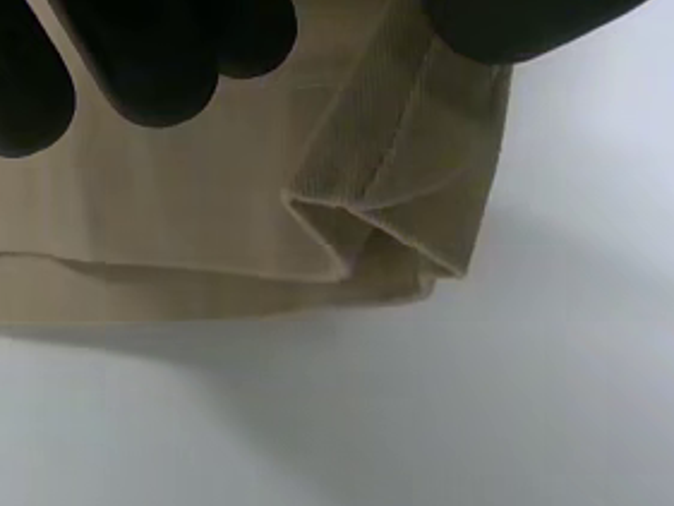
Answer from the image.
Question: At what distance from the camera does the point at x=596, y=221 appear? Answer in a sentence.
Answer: The image puts the point at x=596, y=221 at a depth of 205 mm.

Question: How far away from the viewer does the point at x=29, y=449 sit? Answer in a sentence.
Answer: The estimated depth of the point at x=29, y=449 from the camera is 220 mm.

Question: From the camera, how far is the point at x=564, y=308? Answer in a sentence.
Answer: From the lens, the point at x=564, y=308 is about 202 mm away.

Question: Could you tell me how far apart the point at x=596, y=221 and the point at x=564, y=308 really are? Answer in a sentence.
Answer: distance from the point at x=596, y=221 to the point at x=564, y=308 is roughly 20 mm

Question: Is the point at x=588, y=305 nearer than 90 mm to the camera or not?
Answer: No

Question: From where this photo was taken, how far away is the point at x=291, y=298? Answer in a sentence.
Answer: By my estimate, the point at x=291, y=298 is 215 mm from the camera.

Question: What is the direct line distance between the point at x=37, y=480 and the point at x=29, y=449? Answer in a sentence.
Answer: From the point at x=37, y=480 to the point at x=29, y=449 it is 7 mm.

